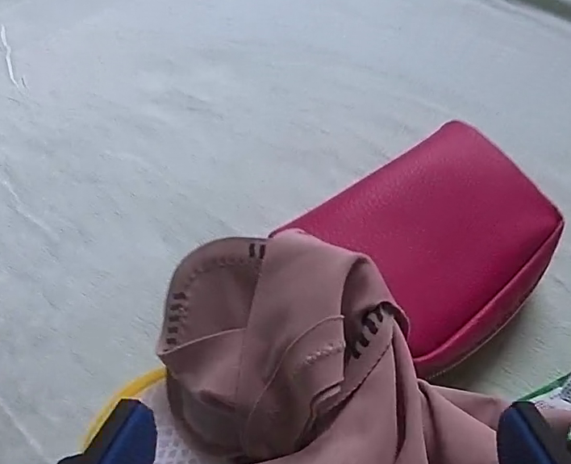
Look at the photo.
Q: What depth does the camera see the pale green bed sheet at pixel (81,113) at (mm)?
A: It's about 263 mm away.
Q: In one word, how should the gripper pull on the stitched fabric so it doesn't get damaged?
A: Gently
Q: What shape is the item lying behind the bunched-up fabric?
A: It is roughly a rectangular block with soft, rounded corners.
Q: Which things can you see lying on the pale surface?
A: Magenta pouch, dusty-pink cloth, yellow-edged white mesh item, partly visible green-and-white item
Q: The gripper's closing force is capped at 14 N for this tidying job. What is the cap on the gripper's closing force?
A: 14 N
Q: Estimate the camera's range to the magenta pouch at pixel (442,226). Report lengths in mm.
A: Roughly 143 mm.
